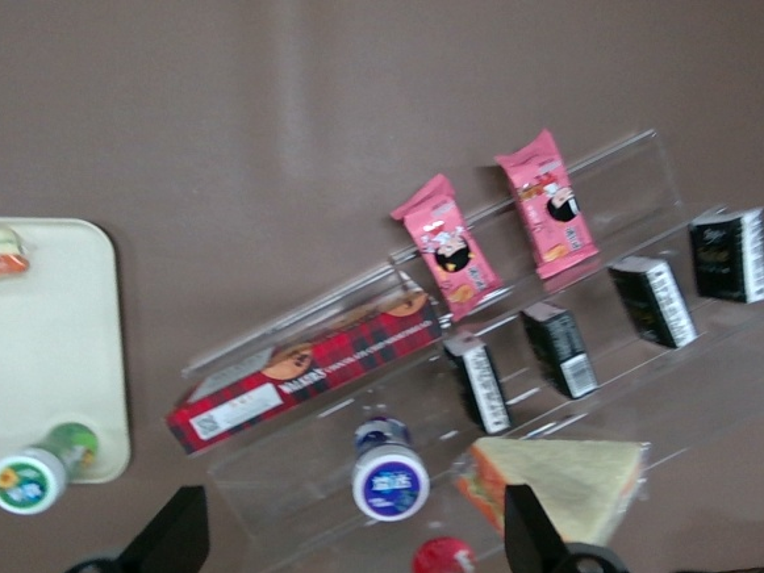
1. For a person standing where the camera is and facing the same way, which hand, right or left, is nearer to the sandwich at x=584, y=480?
right
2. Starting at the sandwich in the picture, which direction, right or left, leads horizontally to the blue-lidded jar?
left
